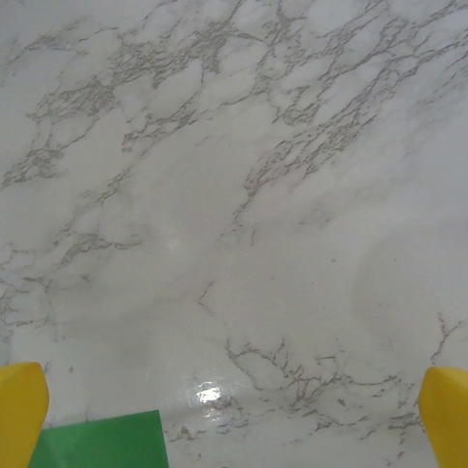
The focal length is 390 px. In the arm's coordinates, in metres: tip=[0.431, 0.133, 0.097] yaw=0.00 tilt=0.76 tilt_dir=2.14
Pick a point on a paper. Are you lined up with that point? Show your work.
Paper: at (100, 442)
Spot straight below the gripper: (322, 353)
Error right in the image ≈ -0.125 m
Error up in the image ≈ -0.054 m
Image right, in the arm's axes = (cos(yaw), sin(yaw)) = (cos(0.00), sin(0.00)) = (1.000, 0.000)
Image up, in the arm's axes = (-sin(yaw), cos(yaw)) = (0.000, 1.000)
Move = error right × image right + error up × image up = -0.125 × (1.000, 0.000) + (-0.054) × (0.000, 1.000) = (-0.125, -0.054) m
Goal = tip + move = (0.431, 0.133) + (-0.125, -0.054) = (0.306, 0.079) m
Distance to move = √((-0.125)² + (-0.054)²) = 0.136 m
Lined up (within 0.02 m)? 0.136 ≥ 0.02, so no
